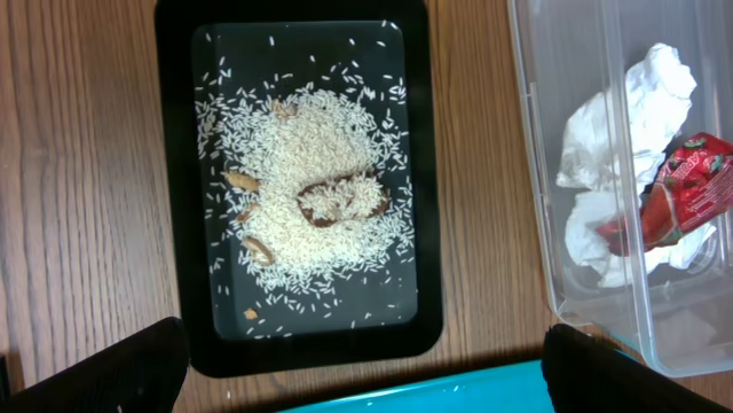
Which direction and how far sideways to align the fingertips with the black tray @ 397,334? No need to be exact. That's 1 inch to the right.
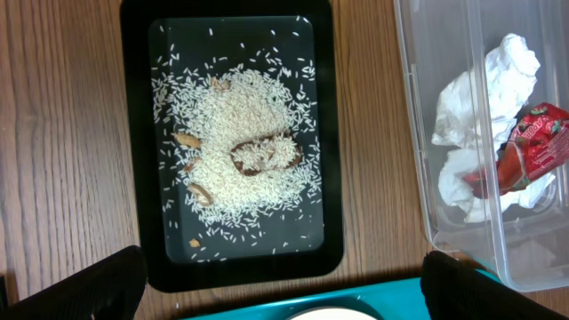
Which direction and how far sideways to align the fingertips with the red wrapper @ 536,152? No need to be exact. That's 10 inches to the right.
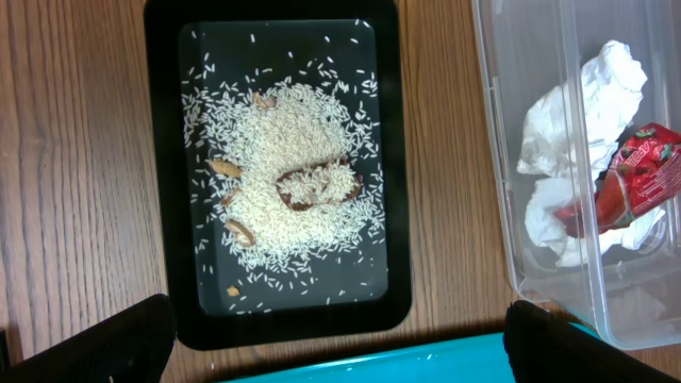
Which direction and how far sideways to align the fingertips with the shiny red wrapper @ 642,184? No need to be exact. That's 10 inches to the right.
